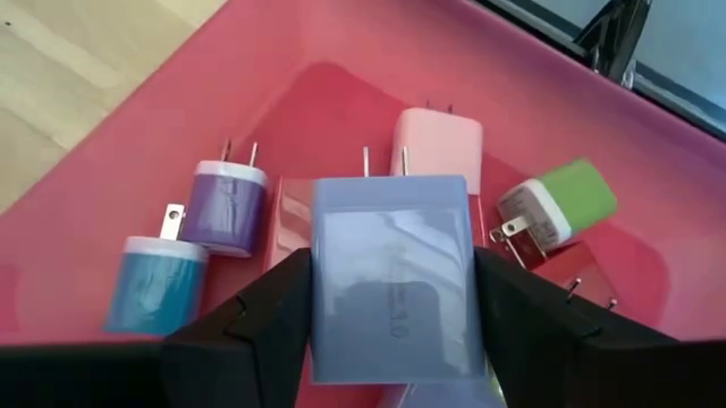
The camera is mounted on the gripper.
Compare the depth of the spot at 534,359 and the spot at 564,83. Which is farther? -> spot at 564,83
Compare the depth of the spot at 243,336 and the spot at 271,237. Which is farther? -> spot at 271,237
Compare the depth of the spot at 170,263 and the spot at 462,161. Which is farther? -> spot at 462,161
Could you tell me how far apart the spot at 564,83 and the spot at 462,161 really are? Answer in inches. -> 2.1
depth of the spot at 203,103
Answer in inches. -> 5.9
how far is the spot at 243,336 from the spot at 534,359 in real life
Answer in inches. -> 2.2
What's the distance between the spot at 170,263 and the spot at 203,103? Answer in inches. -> 2.6
